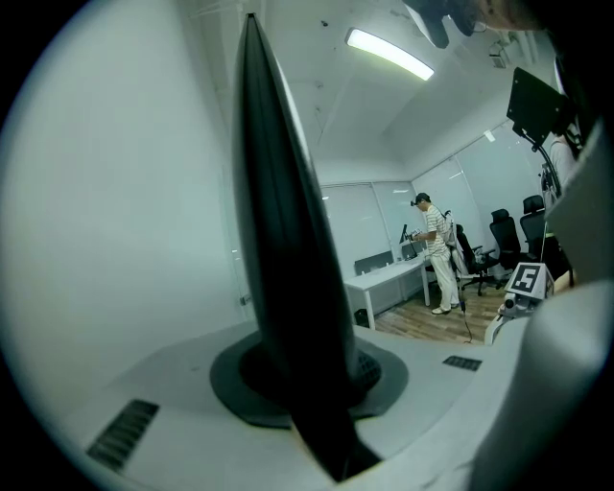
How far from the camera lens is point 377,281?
1.656 metres

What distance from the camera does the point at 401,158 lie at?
8.521 feet

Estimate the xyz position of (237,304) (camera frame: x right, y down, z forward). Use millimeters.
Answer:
(-548, 483, 1038)

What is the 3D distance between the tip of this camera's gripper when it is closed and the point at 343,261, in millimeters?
2147

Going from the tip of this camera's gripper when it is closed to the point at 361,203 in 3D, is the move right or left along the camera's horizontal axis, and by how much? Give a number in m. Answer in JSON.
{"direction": "right", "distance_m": 0.920}

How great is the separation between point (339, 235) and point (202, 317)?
6.469 ft

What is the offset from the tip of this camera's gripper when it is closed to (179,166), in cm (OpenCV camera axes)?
(-70.4, -48.2, 47.6)

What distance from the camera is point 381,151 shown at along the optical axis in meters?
2.529

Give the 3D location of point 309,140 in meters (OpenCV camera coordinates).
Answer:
(0.054, -1.840, 2.242)

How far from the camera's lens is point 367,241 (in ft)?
7.437

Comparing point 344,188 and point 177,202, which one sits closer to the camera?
point 177,202

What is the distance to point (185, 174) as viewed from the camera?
65.1 centimetres

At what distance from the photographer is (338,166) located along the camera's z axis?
90.30 inches

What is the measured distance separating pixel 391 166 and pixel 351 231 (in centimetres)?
179.7

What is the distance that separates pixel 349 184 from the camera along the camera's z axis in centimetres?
230.7

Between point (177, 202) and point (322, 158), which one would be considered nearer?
point (177, 202)

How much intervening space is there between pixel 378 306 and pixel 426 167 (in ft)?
9.265

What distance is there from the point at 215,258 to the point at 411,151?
3.763 m

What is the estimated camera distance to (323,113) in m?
1.832

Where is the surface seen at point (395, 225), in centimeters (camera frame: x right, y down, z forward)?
(164.5, -33.5, 240.5)

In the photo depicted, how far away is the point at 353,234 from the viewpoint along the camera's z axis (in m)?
2.235

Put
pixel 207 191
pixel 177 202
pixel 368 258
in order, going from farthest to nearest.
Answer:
pixel 368 258
pixel 207 191
pixel 177 202

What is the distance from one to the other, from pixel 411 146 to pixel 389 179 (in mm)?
977

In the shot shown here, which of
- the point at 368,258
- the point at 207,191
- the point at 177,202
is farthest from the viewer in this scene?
the point at 368,258

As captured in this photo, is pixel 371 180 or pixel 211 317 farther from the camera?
pixel 371 180

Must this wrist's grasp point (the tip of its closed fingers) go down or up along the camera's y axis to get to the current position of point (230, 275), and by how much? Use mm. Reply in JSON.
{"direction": "down", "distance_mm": 203}

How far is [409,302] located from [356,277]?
1136mm
